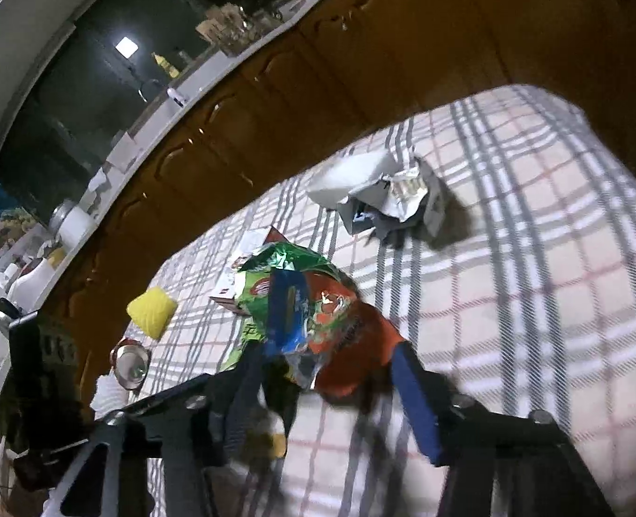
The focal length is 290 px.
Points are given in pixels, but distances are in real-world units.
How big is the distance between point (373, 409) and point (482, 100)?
0.300m

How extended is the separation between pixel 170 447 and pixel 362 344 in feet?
0.363

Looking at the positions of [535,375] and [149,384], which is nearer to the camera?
[535,375]

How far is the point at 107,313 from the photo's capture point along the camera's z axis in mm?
974

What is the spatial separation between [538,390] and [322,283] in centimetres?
13.1

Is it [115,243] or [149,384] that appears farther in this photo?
[115,243]

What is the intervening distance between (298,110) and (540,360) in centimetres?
144.2

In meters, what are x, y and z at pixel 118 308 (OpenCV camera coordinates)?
(-0.896, 0.213, 1.061)

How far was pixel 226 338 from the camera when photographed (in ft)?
0.892

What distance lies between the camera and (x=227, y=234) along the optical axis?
0.444 m

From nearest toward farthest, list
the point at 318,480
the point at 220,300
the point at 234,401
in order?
the point at 234,401, the point at 318,480, the point at 220,300

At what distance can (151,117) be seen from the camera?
146.3 cm

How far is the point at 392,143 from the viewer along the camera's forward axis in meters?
0.280

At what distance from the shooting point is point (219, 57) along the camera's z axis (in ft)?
4.582

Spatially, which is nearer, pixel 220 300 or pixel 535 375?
pixel 535 375

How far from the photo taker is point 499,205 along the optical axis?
161 mm

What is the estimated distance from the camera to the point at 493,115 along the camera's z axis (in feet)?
0.670

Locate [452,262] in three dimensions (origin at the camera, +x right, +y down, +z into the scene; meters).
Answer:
(0.081, 0.002, 0.162)

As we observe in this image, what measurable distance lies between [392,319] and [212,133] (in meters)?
1.354

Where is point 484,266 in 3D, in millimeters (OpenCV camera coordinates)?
(94, 4, 145)

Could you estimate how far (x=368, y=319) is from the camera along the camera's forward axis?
0.522 feet

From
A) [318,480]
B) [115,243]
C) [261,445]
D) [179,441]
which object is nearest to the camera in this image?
[179,441]

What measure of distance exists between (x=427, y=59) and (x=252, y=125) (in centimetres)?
87.1
